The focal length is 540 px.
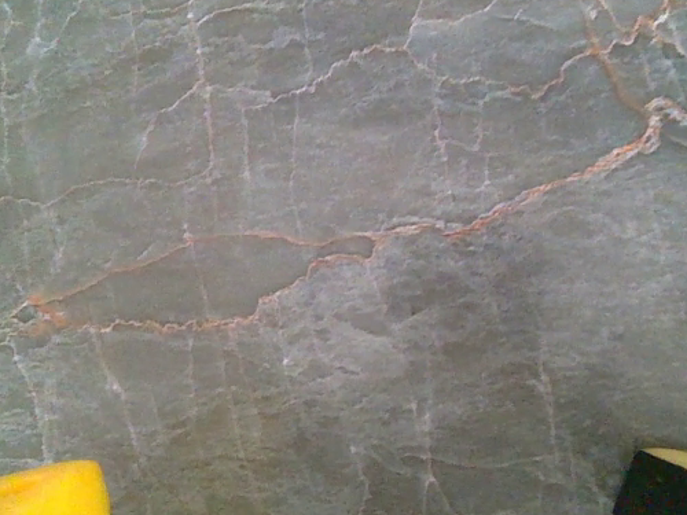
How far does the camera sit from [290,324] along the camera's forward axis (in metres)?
0.103

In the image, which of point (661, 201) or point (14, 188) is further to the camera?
point (14, 188)

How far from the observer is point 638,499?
89 millimetres

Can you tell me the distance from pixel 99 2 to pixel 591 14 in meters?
0.098

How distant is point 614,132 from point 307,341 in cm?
6.7

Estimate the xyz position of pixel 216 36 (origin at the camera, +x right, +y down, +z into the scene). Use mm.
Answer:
(-25, -44, 110)

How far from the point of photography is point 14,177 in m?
0.117

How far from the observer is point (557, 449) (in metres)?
0.092

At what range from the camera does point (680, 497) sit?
78 millimetres

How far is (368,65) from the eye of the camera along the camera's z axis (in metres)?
0.103

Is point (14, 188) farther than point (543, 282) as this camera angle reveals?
Yes

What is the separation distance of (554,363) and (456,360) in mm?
17

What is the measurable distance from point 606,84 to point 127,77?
0.305 ft

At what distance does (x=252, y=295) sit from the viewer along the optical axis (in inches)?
4.13

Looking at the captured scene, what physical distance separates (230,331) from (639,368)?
0.074 m

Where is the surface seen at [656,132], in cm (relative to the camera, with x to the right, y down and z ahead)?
(5.4, -2.2, 9.2)

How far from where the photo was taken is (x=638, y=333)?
0.090m

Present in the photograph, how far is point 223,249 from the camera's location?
0.350 feet

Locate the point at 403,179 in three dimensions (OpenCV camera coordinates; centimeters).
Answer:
(1.1, -1.4, 10.0)

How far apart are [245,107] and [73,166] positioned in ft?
0.128
